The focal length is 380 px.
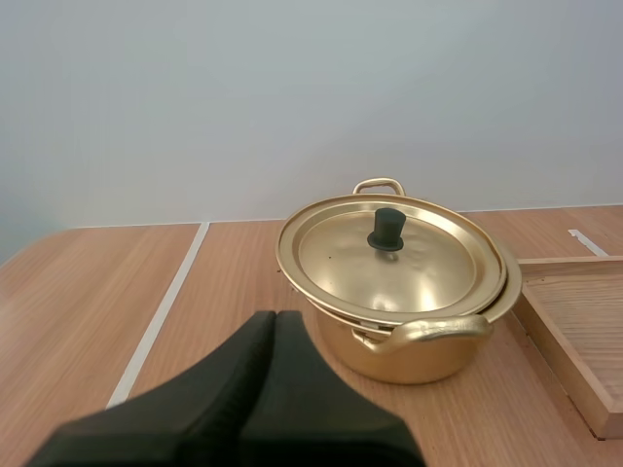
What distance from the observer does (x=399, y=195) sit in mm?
359

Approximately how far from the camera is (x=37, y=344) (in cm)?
32.0

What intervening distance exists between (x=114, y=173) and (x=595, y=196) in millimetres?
618

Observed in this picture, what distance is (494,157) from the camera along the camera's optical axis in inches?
18.22

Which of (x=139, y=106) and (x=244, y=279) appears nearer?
(x=244, y=279)

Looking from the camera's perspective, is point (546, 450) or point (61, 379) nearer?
point (546, 450)

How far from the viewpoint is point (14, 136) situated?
1.459ft

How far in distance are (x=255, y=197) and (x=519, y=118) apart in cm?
33.2

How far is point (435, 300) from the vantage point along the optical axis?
24.2 centimetres

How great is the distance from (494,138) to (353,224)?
24.1 centimetres

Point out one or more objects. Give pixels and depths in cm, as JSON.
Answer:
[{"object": "pot", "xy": [410, 331], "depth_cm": 19.6}]

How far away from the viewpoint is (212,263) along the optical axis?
0.420 meters

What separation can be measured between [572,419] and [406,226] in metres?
0.174

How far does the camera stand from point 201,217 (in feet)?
1.649

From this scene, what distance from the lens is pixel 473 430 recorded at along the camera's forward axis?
238 mm

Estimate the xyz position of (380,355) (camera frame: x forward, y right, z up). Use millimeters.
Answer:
(233, 38, -76)

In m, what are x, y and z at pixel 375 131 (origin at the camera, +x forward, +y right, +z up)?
(0.447, 0.067, 0.119)

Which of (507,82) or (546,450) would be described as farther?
(507,82)
